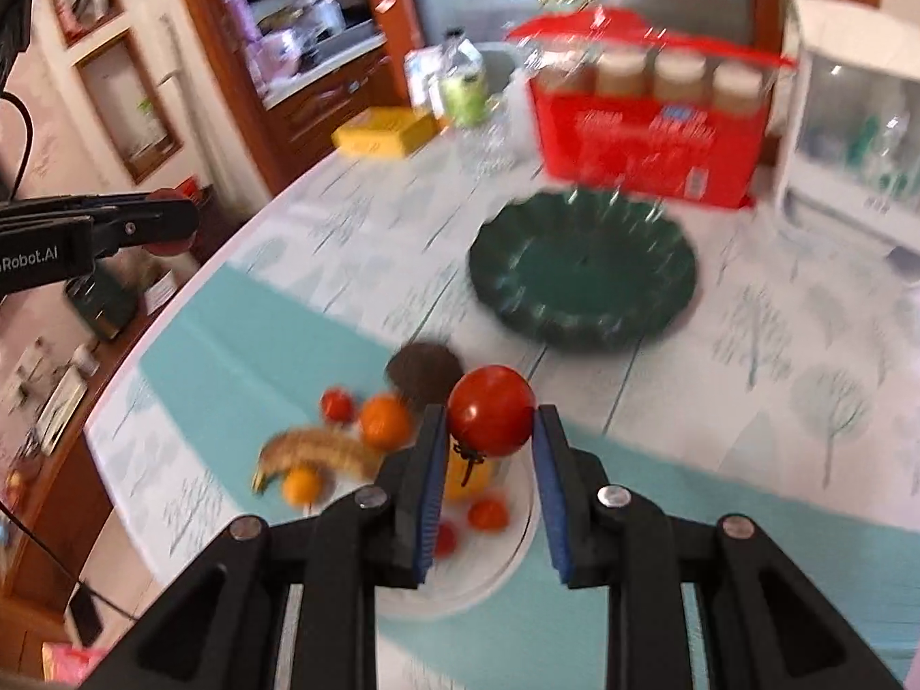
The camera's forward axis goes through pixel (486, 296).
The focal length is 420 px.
Compute the position of the banana relative to the camera in inches. Axis convention: x right, y down, z forward.
(-6.5, 4.7, 12.4)
